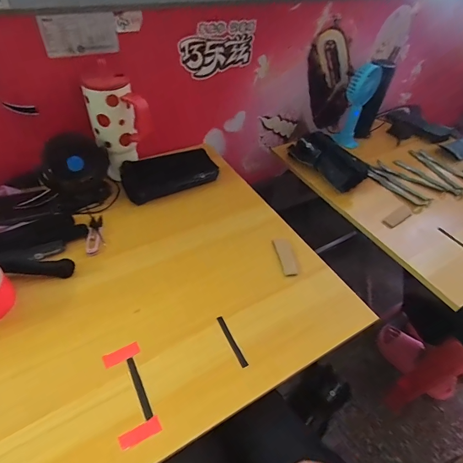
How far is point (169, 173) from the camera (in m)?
0.67
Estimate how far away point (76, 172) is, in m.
0.58
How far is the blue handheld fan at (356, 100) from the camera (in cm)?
88.3
